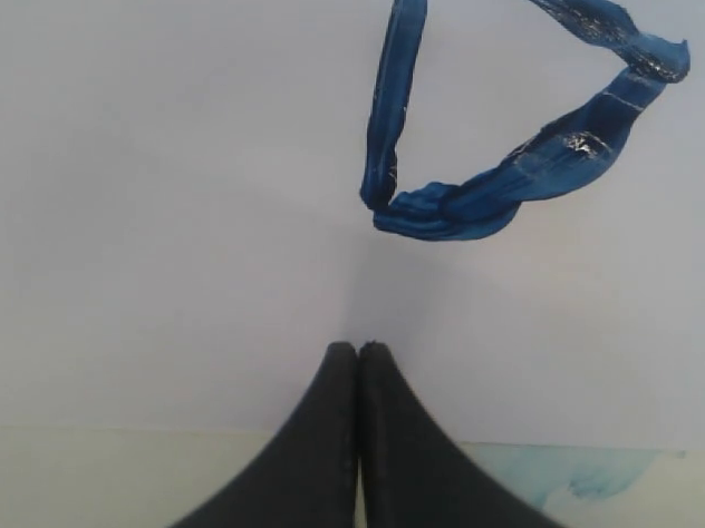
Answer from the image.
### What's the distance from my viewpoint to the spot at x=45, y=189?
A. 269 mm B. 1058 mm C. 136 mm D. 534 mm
C. 136 mm

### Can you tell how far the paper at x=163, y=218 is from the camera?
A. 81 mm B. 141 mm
B. 141 mm

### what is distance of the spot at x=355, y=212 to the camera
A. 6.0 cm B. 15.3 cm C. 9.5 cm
B. 15.3 cm

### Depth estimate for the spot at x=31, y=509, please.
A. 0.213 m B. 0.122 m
B. 0.122 m

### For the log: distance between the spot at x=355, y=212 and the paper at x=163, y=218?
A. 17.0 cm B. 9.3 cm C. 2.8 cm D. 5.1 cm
D. 5.1 cm

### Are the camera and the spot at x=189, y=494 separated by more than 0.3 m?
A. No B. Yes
A. No

